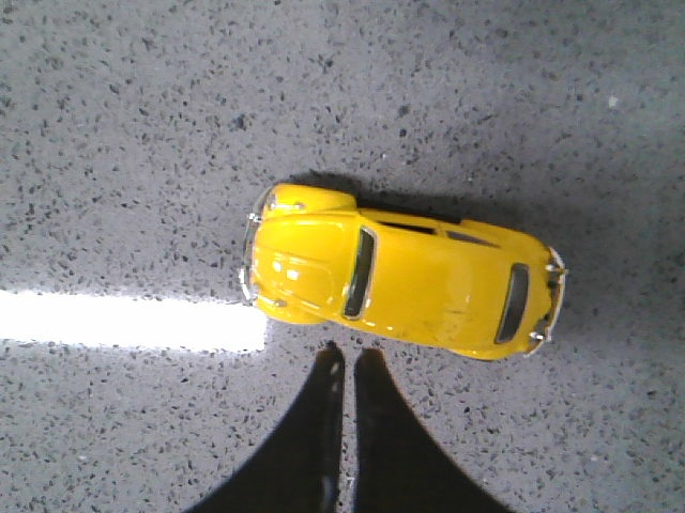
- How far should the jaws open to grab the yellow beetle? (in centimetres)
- roughly 4.2 centimetres
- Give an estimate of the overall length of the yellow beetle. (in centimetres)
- roughly 11.7 centimetres
